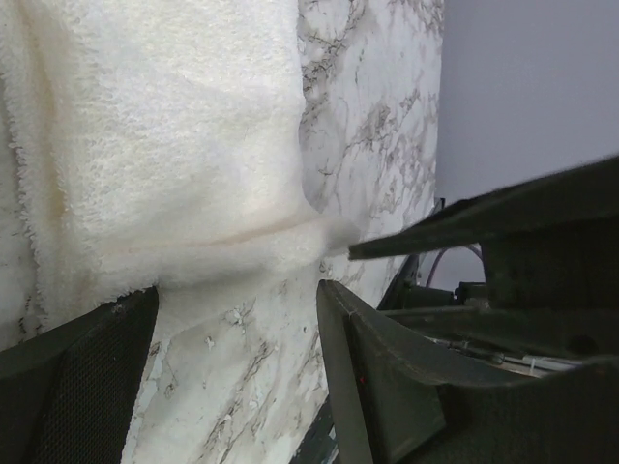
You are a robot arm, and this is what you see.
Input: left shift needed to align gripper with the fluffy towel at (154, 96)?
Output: Yes.
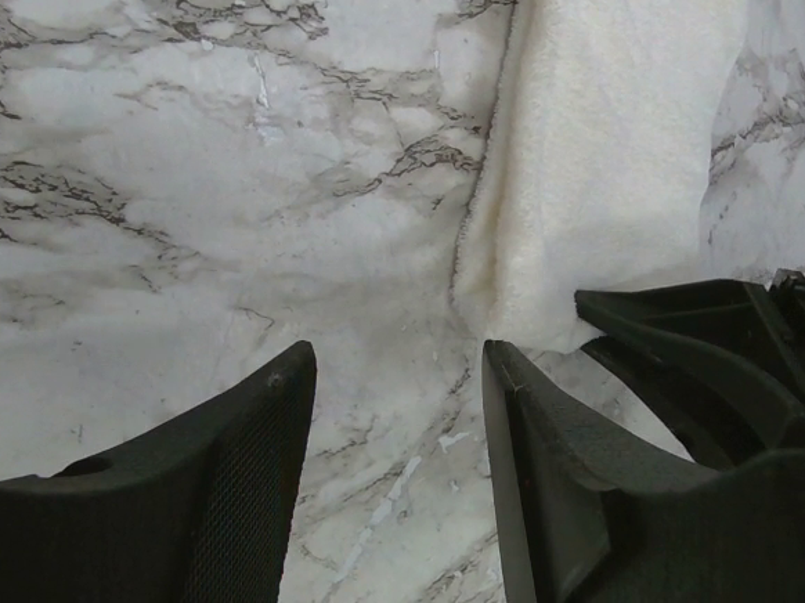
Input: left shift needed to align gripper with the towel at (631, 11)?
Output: No.
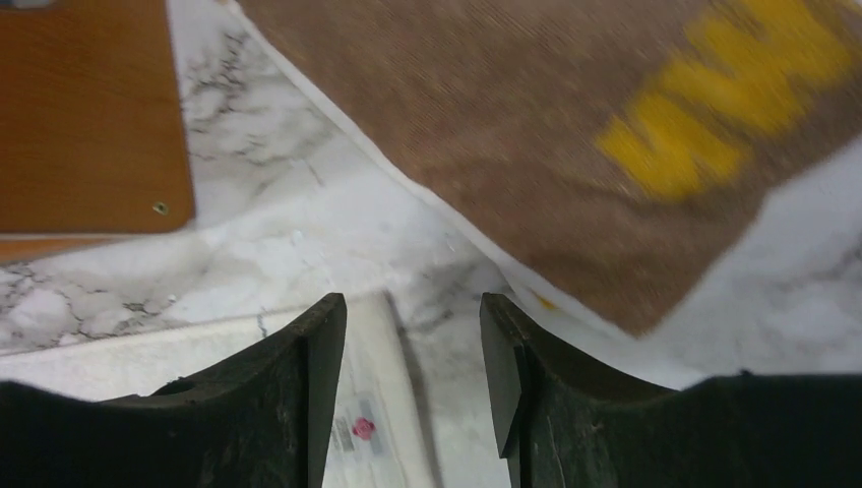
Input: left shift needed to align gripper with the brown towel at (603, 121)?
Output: No.
